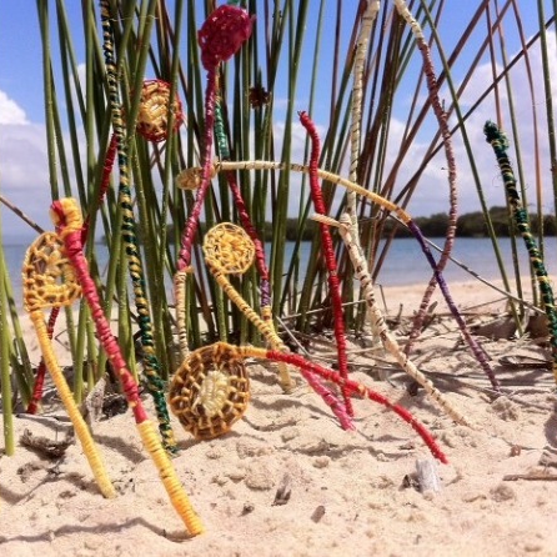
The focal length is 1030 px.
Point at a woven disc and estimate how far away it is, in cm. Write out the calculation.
Location: (210, 391)
Opposite edges: (195, 437), (225, 344)
Apparent span = √((225 − 195)² + (437 − 344)²) = 98 px
True span ≈ 8.0 cm
Depth = focal length × true span / apparent span = 1030 × 8.0 / 98 = 84.1 cm
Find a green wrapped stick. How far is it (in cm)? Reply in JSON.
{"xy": [543, 289], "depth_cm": 87.6}
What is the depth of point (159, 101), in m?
0.902
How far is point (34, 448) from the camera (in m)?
0.896
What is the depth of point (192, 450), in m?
0.894
